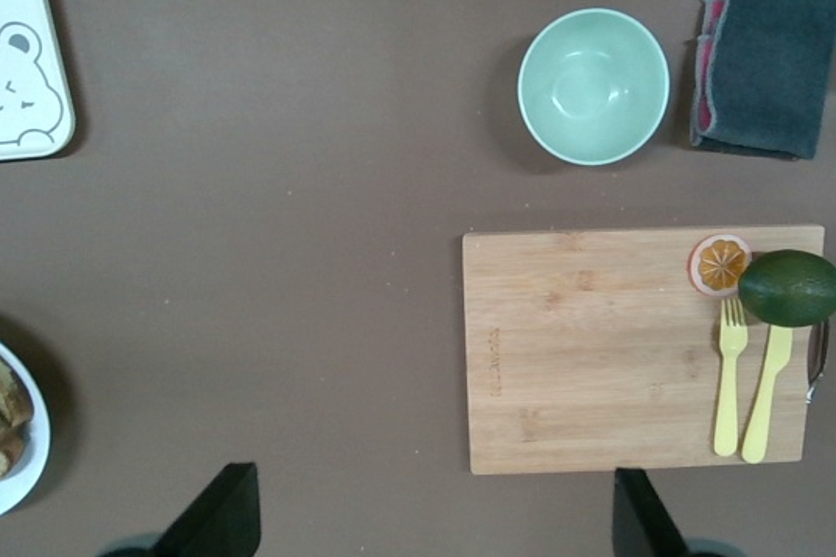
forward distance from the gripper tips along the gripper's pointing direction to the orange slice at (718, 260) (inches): 15.0
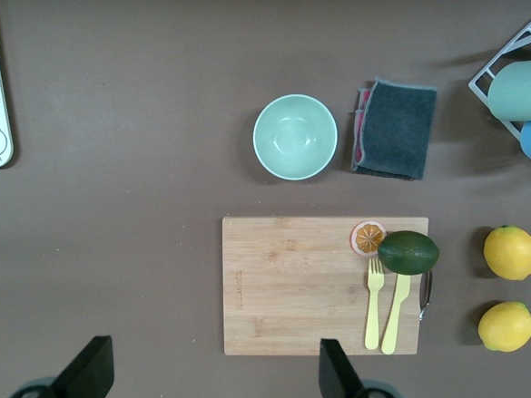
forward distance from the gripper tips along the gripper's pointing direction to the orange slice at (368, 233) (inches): 15.5
